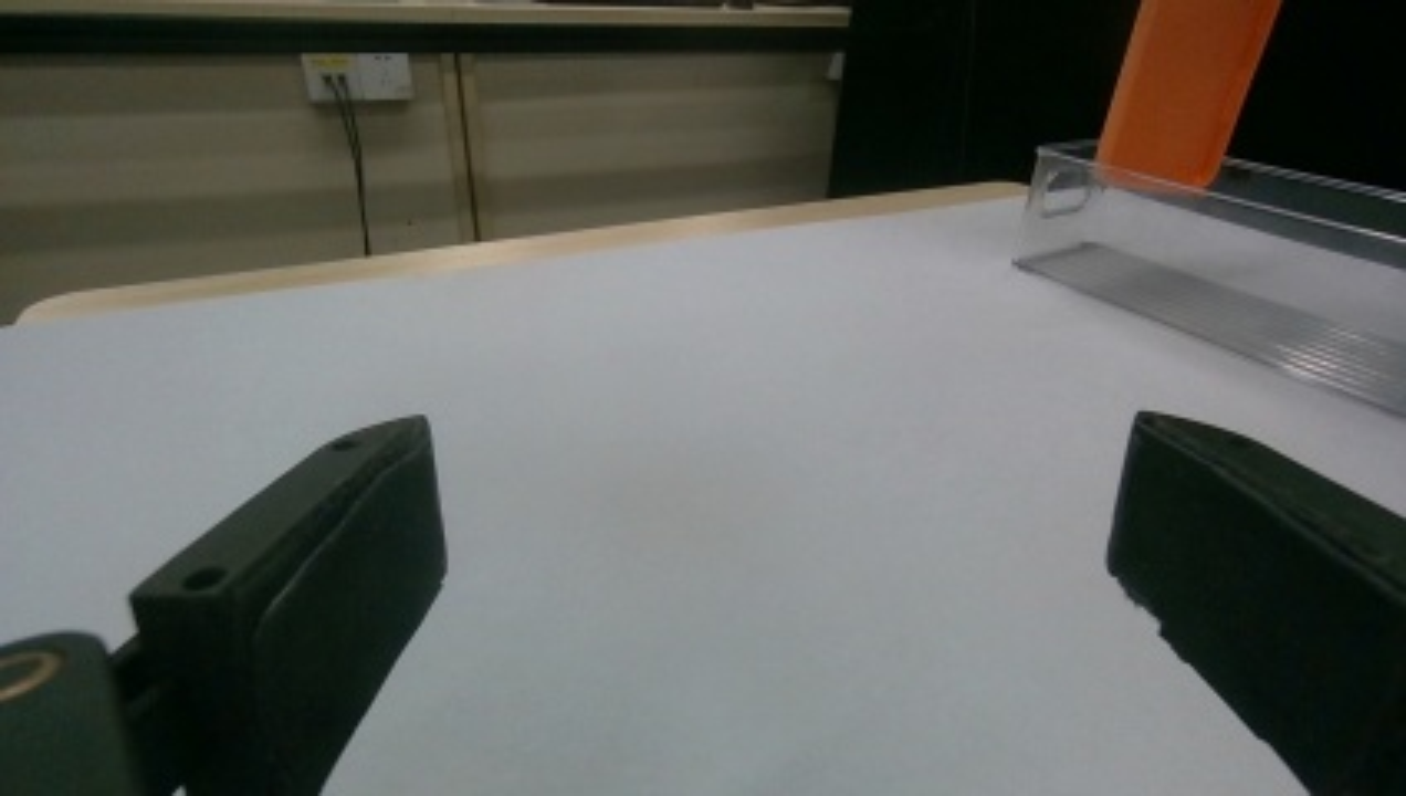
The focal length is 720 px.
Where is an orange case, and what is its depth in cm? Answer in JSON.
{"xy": [1198, 38], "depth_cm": 38.5}
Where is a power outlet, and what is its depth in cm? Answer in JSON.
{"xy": [373, 74], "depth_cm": 126.4}
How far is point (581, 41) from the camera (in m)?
1.184
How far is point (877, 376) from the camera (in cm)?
33.0
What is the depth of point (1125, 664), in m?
0.196
